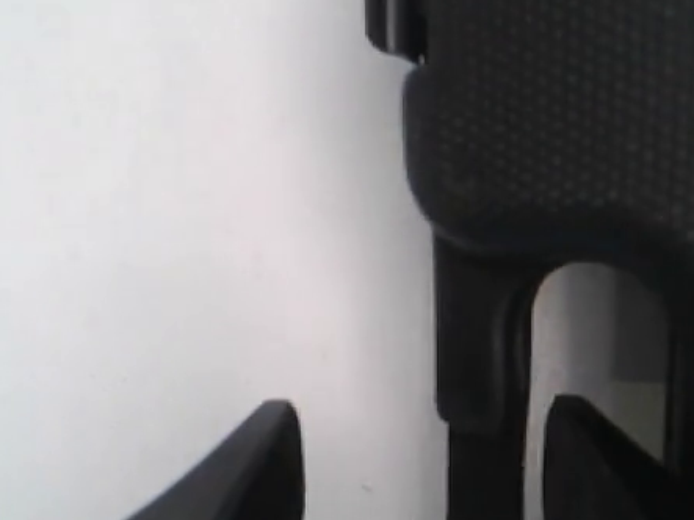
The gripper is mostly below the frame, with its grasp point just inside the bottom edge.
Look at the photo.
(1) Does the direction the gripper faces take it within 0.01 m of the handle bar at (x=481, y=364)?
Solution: no
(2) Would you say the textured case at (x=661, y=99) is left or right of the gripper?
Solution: Going by the photo, right.
